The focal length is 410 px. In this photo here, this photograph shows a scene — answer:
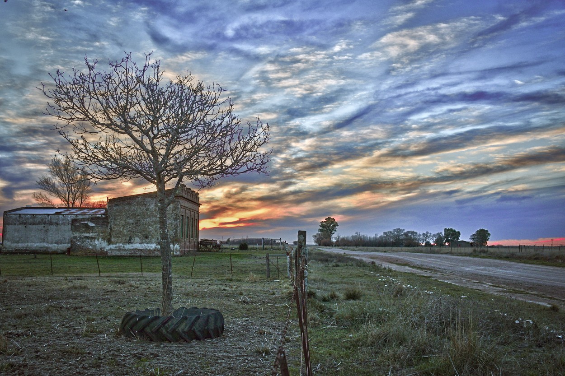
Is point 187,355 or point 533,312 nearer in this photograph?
point 187,355

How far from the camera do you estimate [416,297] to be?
33.4ft

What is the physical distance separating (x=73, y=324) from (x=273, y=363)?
15.6ft

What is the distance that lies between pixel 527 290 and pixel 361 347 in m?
12.7

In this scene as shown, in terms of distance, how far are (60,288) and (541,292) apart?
17.3m

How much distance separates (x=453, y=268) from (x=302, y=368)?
24.9 meters

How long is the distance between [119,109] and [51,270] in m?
14.7

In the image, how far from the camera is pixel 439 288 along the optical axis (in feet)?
49.4

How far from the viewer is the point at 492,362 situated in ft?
18.0

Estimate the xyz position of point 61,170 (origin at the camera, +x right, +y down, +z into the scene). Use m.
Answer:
(-28.61, -2.28, 52.56)

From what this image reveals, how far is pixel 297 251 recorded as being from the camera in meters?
11.1

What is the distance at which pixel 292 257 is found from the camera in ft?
53.5

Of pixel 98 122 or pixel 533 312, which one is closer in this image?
pixel 98 122

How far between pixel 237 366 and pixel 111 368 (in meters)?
1.70

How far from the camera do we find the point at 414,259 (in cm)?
3950

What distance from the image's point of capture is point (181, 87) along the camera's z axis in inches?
351

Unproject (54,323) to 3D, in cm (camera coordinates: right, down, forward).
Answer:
(-462, 275, 822)

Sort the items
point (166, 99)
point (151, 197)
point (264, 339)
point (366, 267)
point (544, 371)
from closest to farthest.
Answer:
1. point (544, 371)
2. point (264, 339)
3. point (166, 99)
4. point (366, 267)
5. point (151, 197)

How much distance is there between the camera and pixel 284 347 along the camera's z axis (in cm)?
641

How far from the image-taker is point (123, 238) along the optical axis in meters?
36.8

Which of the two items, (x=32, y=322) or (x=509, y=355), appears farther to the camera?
(x=32, y=322)

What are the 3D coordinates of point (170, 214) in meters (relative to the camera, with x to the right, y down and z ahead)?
(-10.54, 2.46, 38.16)

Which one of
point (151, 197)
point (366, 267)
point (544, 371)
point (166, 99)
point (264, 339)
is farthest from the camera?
point (151, 197)
